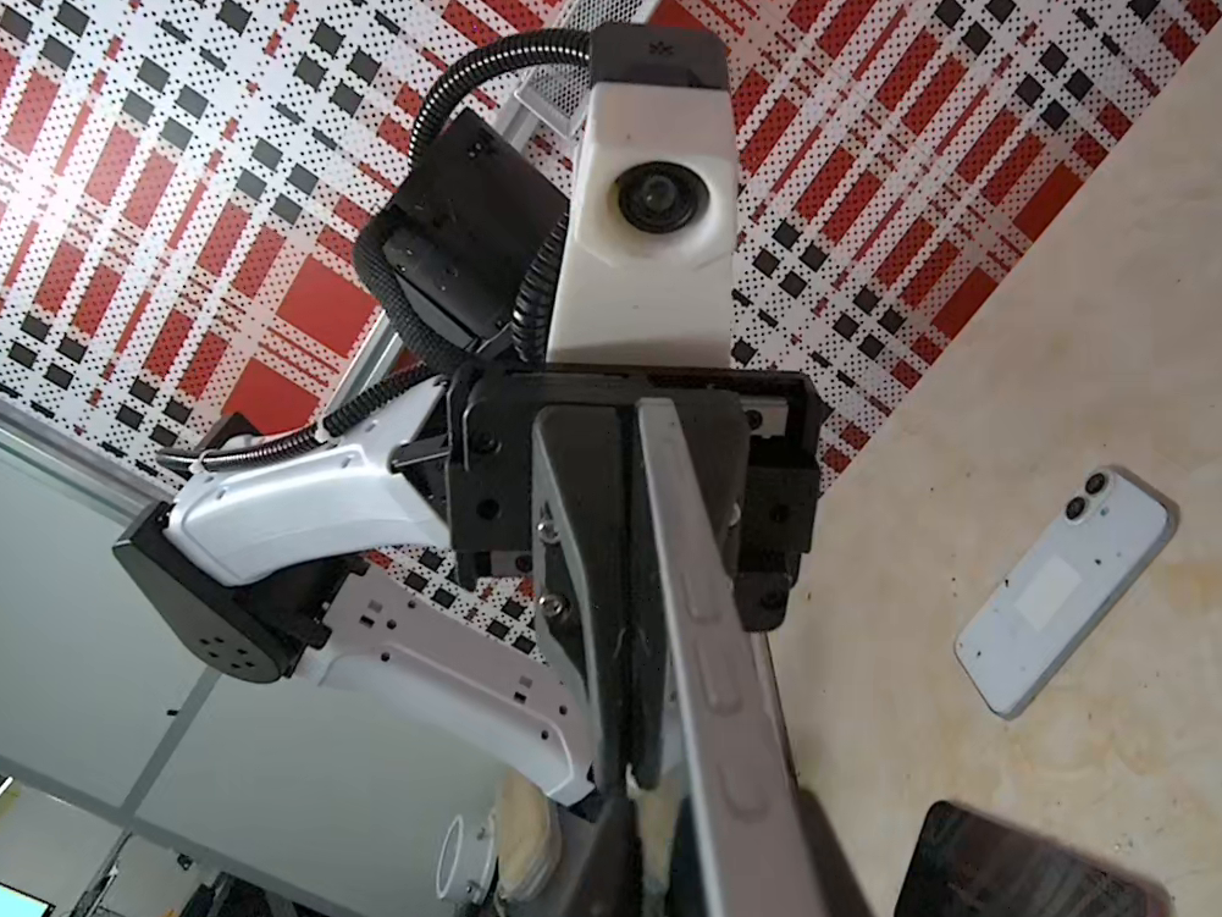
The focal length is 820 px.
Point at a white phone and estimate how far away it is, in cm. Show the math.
Pixel: (1110, 528)
Edges: (975, 687), (1144, 489)
Size in pixels = sqrt((1144 - 975)^2 + (687 - 489)^2) = 260 px
True size: about 14.6 cm
Distance from the camera = focal length * true size / size in pixels = 820 * 14.6 / 260 = 46.0 cm
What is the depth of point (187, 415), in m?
0.79
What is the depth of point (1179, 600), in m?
0.42
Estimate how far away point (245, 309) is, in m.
0.76
